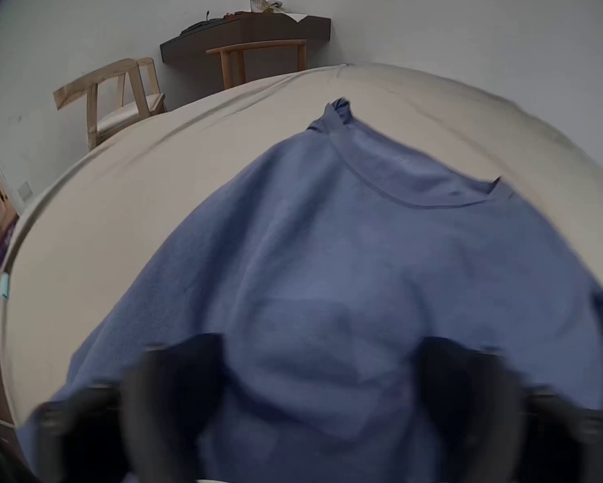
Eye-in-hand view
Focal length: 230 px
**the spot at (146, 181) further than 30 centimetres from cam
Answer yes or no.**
no

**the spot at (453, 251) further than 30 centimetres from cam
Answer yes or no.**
no

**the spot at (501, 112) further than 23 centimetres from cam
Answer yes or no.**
yes

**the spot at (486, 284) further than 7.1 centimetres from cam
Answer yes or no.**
yes

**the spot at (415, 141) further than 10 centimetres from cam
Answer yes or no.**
yes

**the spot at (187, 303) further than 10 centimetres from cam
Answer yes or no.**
yes

